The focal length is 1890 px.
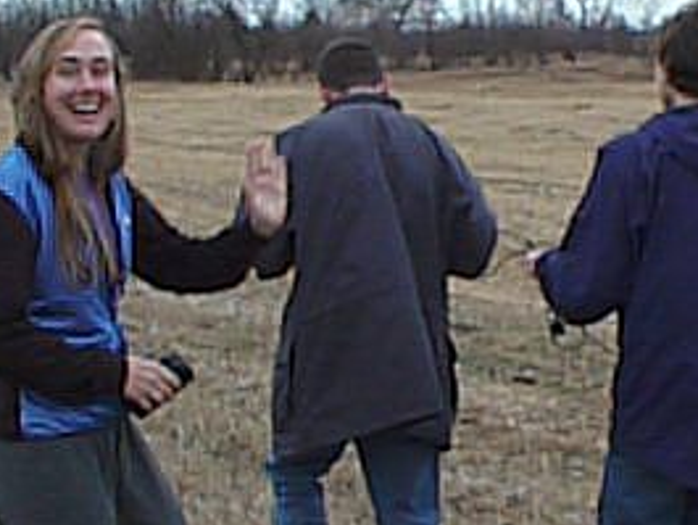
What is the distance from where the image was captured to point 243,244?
4546 millimetres

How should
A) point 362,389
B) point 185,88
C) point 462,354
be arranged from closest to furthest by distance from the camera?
point 362,389
point 462,354
point 185,88

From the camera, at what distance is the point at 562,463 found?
8232 millimetres

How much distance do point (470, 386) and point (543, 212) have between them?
9.80m

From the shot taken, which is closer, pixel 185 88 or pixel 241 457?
pixel 241 457

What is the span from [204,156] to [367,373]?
24.3 meters

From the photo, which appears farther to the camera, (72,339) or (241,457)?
(241,457)

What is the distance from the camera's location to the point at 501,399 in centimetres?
984

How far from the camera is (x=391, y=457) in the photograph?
17.1 feet

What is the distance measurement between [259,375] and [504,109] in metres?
31.3

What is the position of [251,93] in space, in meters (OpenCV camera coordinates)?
(-2.60, -4.53, 51.16)

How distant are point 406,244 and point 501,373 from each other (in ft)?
18.5

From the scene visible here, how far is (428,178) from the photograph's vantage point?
5213mm

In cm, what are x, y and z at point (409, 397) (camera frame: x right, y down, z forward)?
(16, 36, 507)

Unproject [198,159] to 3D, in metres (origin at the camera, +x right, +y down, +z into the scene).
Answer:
(-2.24, -1.54, 28.61)

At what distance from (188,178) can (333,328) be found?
805 inches

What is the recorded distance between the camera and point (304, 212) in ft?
16.9

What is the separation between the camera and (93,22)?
4.24 meters

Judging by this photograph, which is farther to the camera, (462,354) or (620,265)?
(462,354)

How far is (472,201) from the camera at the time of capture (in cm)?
529

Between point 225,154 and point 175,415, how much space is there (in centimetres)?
2048

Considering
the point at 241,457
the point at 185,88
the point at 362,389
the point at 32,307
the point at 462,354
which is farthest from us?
the point at 185,88

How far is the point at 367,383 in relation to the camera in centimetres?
508
